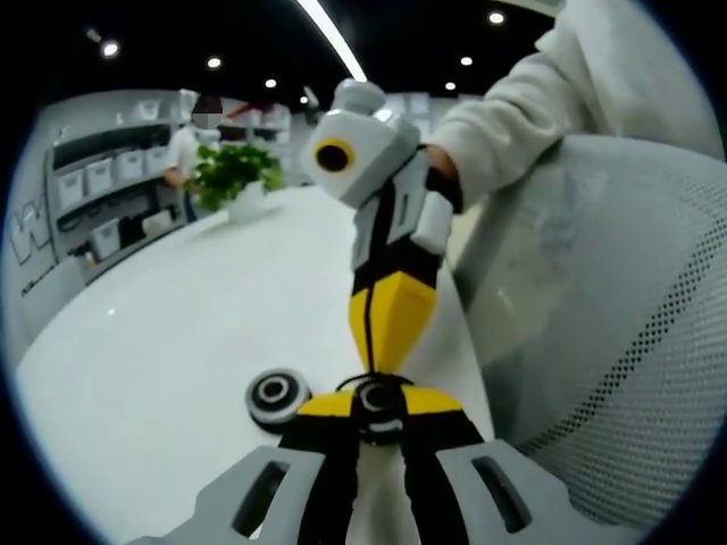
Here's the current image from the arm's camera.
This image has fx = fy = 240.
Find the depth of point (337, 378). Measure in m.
roughly 0.158 m
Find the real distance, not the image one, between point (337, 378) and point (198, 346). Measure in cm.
roughly 15.1 cm
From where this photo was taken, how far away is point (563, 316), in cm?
roughly 12.9 cm
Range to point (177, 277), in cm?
roughly 35.1 cm
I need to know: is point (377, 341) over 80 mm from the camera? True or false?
true
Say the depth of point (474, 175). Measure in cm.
roughly 18.8 cm
